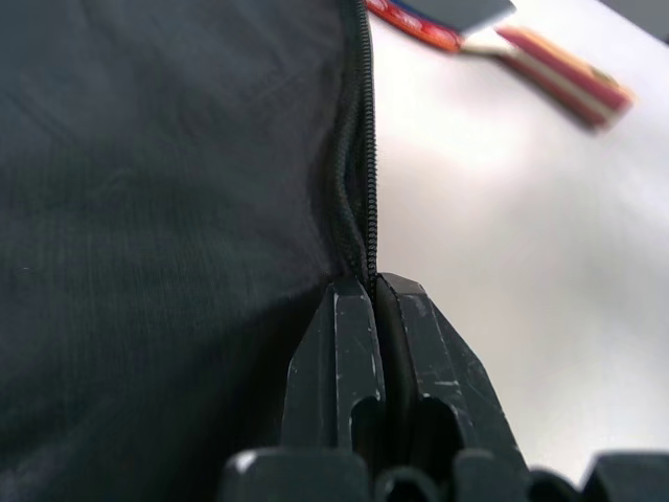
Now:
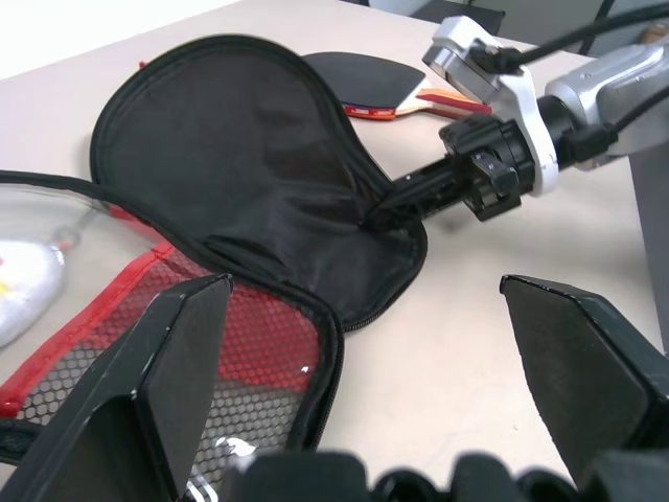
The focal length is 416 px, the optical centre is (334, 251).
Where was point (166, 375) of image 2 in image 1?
on the gripper
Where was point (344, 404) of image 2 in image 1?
out of view
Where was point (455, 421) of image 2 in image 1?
out of view
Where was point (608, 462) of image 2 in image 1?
on the gripper
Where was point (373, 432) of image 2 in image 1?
out of view
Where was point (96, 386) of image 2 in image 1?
on the gripper
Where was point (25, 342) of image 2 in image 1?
out of view
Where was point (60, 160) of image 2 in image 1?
out of view
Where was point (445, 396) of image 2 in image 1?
out of view
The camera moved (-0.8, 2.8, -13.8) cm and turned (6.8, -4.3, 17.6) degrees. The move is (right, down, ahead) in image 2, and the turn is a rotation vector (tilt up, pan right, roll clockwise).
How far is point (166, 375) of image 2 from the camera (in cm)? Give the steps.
In image 1: it moves with the camera, so can't triangulate
Estimated depth ≈ 6.5 cm
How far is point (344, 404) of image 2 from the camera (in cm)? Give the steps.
In image 1: out of view, so can't triangulate
Estimated depth ≈ 20.7 cm
